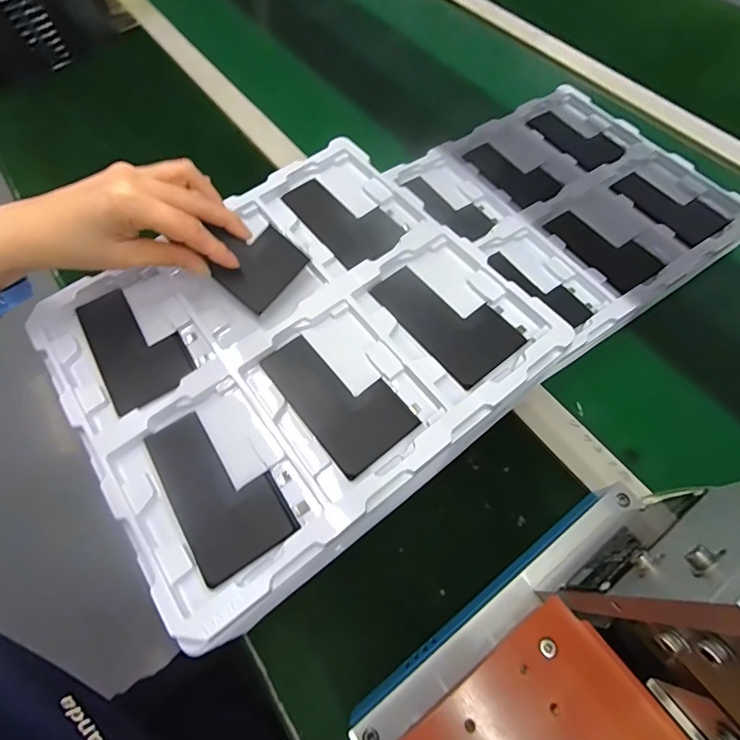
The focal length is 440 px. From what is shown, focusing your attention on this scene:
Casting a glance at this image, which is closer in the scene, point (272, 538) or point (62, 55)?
point (272, 538)

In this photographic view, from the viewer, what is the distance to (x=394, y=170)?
49.5cm

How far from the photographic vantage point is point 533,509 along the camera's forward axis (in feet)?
1.276

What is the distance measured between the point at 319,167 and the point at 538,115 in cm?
32.0

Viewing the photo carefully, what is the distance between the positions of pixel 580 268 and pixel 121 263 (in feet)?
1.349

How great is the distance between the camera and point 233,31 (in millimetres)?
1094

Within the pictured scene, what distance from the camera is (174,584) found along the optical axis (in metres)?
0.259

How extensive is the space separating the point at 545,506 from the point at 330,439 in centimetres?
20.6

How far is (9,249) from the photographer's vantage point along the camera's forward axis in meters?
0.258

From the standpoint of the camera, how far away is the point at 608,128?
1.767ft

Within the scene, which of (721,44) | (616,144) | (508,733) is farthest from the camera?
(721,44)

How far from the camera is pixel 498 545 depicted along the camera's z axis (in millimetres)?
377

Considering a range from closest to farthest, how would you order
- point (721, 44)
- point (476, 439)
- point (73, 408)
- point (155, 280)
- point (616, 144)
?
point (73, 408), point (155, 280), point (476, 439), point (616, 144), point (721, 44)

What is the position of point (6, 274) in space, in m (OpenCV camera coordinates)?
(-0.232, -0.061, 0.267)

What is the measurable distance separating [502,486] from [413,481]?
7.7 centimetres

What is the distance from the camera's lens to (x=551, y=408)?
1.389ft

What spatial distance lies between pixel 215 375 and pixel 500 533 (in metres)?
0.264

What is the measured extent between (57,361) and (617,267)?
1.662ft

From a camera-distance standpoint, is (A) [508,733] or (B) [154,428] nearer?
(A) [508,733]

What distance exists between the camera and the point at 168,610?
0.250 metres

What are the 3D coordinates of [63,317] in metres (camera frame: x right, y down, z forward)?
(-0.242, -0.042, 0.333)

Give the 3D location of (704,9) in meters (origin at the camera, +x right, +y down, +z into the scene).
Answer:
(0.480, -0.521, 0.642)

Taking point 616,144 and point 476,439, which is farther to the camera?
point 616,144
